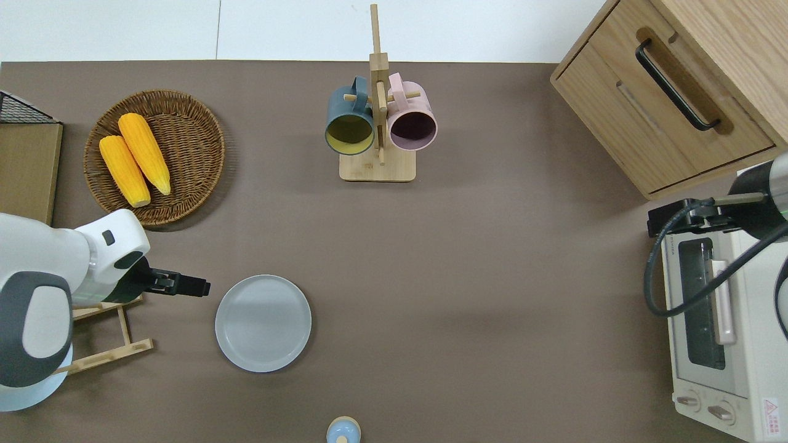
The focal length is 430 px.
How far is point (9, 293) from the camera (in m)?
0.391
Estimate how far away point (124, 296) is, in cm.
55.5
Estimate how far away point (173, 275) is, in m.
0.586
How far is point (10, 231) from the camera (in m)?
0.409
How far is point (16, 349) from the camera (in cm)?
38.2
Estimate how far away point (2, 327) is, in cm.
37.9
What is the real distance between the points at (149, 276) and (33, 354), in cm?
18.9
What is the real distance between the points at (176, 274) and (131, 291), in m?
0.056
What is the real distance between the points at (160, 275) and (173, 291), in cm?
3.3
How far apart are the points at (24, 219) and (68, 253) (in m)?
0.052
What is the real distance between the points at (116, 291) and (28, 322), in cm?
14.2
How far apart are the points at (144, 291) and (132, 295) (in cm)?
3.6
